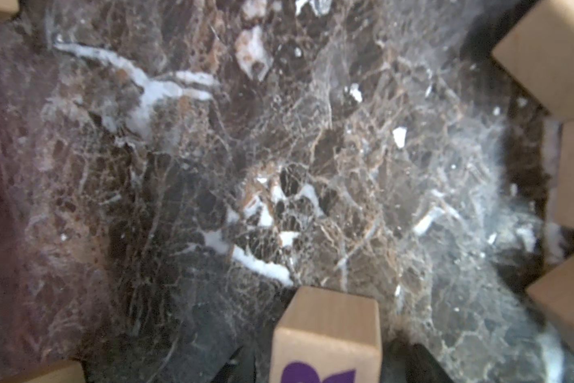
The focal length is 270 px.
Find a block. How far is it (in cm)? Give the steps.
Position in the image: (327, 343)
Opposite edges: (271, 361), (379, 376)
Apparent span = √((379 - 271)² + (376 - 361)²) = 109 px
True span ≈ 2.9 cm
Distance = focal length · true span / apparent span = 270 · 2.9 / 109 = 7.2 cm
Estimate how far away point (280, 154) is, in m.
0.099
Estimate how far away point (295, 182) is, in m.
0.099
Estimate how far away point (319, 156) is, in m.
0.097
